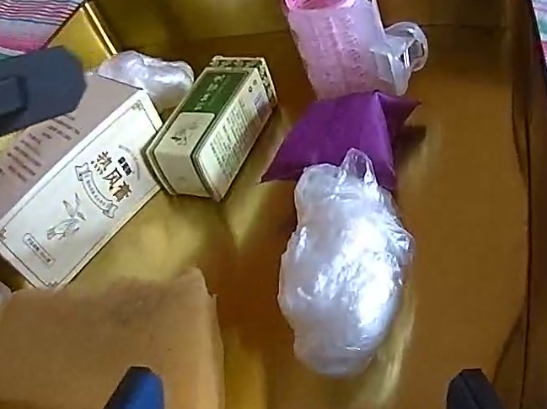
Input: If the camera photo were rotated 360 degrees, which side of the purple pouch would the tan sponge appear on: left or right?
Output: left
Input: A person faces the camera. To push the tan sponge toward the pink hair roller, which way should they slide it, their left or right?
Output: left
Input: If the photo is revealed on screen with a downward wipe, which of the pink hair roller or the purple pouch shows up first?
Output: the pink hair roller
